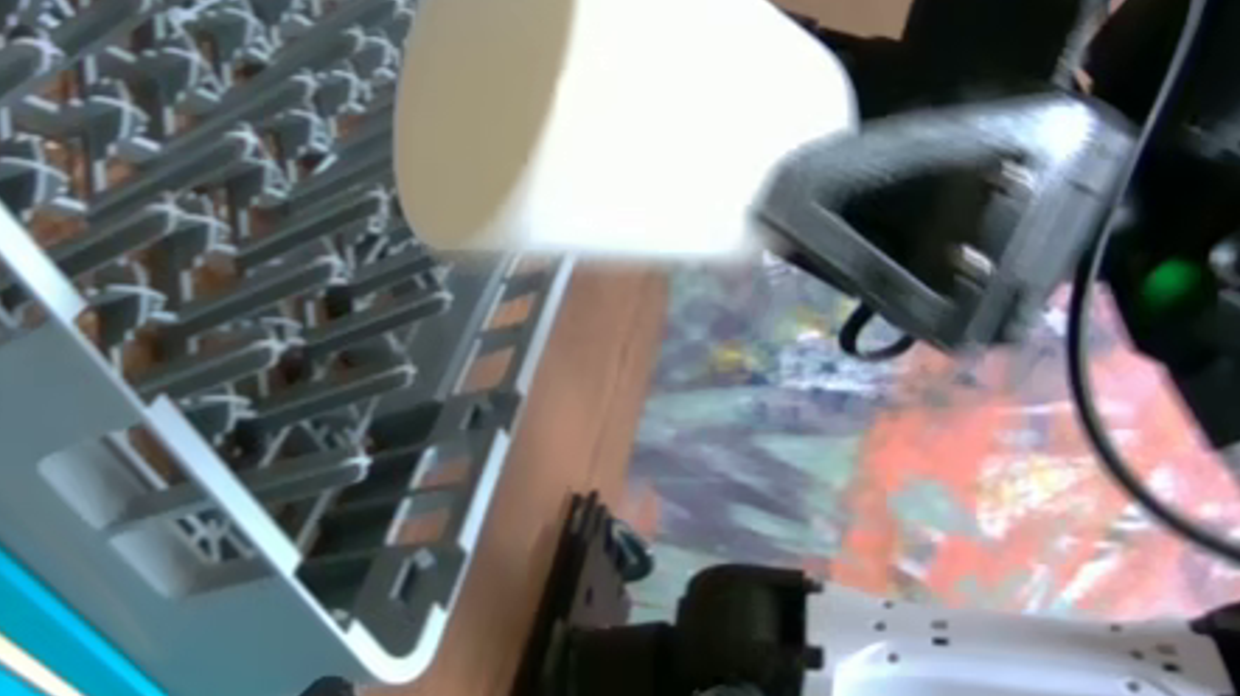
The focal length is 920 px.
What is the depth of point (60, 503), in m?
0.27
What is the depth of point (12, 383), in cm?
23.9
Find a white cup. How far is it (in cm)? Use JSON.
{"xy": [612, 91], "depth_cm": 16.6}
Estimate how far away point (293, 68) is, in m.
0.46
